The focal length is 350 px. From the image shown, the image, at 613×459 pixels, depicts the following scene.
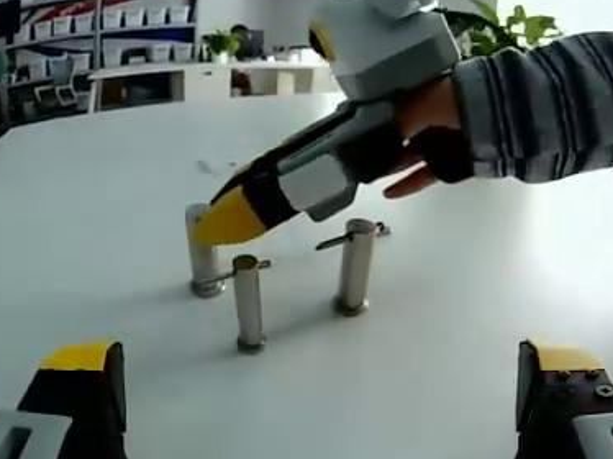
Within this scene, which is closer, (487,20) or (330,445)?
(330,445)

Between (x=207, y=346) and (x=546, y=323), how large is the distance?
0.246m

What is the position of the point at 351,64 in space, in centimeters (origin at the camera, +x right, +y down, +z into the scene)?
(2.2, -8.1, 15.6)

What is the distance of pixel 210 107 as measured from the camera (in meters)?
0.853

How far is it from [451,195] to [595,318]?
25.1 cm

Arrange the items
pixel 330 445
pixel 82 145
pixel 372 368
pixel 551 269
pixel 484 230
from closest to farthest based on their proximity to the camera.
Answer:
pixel 330 445, pixel 372 368, pixel 551 269, pixel 484 230, pixel 82 145

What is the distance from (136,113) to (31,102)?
429.0 centimetres

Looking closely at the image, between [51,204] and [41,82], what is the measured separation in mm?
4887

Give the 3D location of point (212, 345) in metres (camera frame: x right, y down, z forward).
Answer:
(-0.058, 0.072, 0.201)

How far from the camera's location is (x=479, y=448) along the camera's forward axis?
0.457 feet

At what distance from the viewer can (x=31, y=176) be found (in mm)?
404

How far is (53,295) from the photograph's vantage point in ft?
0.698

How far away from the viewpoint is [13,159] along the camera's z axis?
0.461m

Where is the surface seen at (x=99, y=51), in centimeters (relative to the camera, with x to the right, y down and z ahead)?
(-284.3, -232.0, 364.0)

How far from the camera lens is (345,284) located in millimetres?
225

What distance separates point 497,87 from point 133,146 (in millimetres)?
556

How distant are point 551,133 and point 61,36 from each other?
5.263 m

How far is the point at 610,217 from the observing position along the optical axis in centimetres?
39.5

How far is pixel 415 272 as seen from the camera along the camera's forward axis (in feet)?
0.913

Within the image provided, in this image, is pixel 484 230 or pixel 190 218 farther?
pixel 484 230

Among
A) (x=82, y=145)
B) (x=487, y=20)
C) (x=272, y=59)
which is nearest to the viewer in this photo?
(x=82, y=145)

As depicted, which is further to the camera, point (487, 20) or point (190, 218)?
point (487, 20)

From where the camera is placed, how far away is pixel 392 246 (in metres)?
0.312
